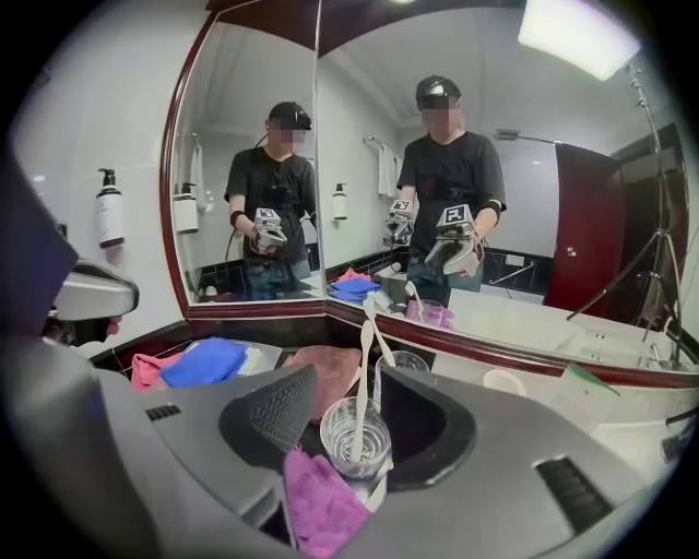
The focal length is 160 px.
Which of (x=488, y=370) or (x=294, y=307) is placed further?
(x=294, y=307)

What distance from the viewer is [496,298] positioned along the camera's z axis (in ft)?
1.935

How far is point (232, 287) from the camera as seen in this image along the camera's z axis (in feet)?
4.483

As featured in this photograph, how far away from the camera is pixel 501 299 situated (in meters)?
0.572

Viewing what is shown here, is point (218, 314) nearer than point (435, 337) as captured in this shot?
No

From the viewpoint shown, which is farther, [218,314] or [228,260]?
[228,260]

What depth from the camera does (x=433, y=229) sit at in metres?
0.681

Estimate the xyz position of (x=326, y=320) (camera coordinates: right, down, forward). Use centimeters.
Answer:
(-5.9, 8.3, 36.2)

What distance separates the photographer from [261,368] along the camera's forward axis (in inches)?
10.85

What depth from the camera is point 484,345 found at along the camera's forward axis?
0.613 ft

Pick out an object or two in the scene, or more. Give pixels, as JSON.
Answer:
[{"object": "white toothbrush", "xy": [363, 387]}, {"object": "purple cloth", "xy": [323, 496]}, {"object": "clear glass cup", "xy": [355, 437]}]

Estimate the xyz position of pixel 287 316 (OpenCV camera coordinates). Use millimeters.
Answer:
(-143, 73, 350)

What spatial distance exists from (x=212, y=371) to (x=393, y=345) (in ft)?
1.061

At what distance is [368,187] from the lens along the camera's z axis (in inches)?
36.74

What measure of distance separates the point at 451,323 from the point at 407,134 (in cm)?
174.6

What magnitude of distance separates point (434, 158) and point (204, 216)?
172.5cm

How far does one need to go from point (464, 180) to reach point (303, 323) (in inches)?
32.52

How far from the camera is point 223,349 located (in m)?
0.268
